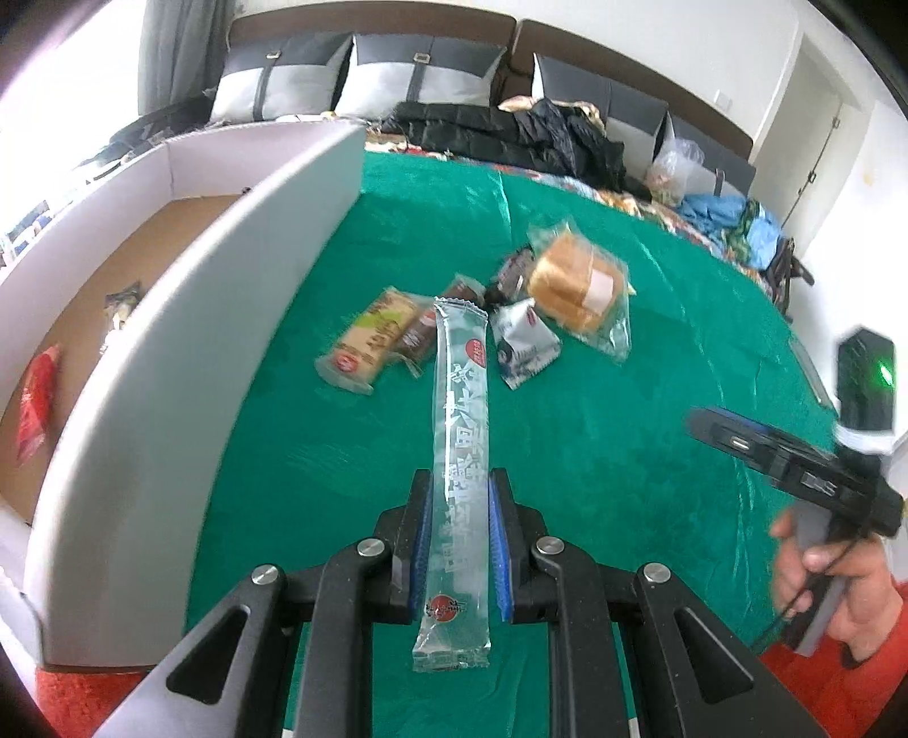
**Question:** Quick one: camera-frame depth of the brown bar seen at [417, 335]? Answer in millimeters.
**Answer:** around 227 mm

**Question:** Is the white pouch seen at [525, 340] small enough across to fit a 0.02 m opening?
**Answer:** no

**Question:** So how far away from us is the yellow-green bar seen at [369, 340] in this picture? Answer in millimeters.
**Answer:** around 218 mm

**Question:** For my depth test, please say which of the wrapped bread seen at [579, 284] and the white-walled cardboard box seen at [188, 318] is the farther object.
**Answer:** the wrapped bread

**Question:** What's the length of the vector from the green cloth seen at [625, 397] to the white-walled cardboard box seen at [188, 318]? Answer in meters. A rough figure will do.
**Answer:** around 0.29 m

